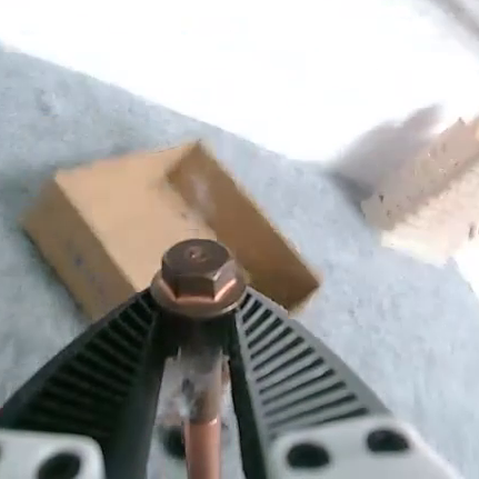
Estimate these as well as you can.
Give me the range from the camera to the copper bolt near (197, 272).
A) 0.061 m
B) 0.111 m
B) 0.111 m
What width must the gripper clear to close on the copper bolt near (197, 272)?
0.020 m.
